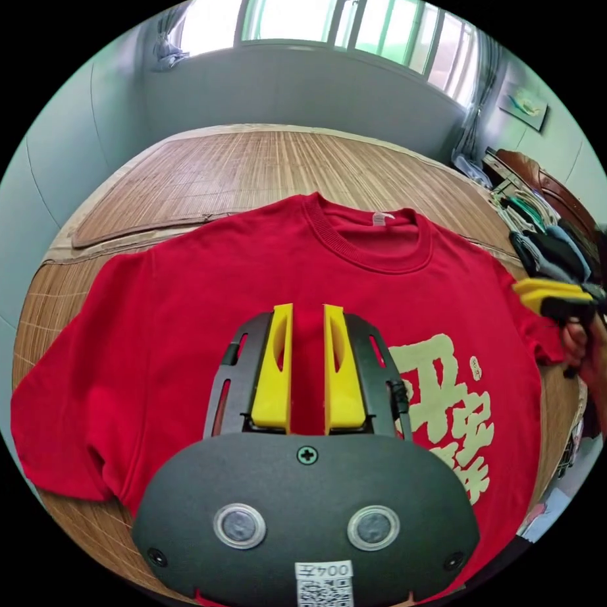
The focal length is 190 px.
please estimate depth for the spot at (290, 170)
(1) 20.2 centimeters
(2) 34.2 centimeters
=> 2
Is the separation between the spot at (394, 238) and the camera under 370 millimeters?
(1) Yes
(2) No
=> 1
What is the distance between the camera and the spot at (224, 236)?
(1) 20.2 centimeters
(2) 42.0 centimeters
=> 1
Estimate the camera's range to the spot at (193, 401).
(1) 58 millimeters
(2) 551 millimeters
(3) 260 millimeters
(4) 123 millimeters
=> 4
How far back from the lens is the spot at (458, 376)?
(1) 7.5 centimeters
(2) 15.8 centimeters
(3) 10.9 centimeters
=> 2
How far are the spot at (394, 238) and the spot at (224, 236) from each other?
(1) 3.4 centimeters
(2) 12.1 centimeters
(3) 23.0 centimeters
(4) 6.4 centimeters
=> 3
